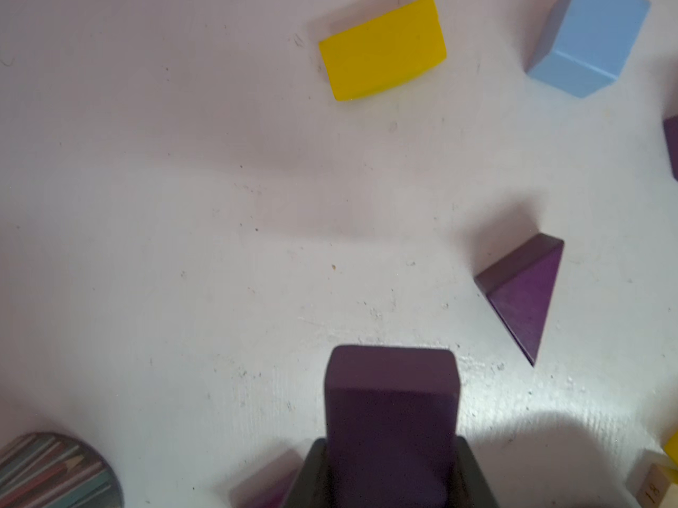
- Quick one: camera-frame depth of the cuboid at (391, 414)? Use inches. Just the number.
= 3.0
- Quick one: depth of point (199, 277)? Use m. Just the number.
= 0.206
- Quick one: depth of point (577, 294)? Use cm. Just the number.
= 17.2
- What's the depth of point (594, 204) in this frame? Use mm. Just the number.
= 164
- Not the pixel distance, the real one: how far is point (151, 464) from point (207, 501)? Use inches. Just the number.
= 1.6
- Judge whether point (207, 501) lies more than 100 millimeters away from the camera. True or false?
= True
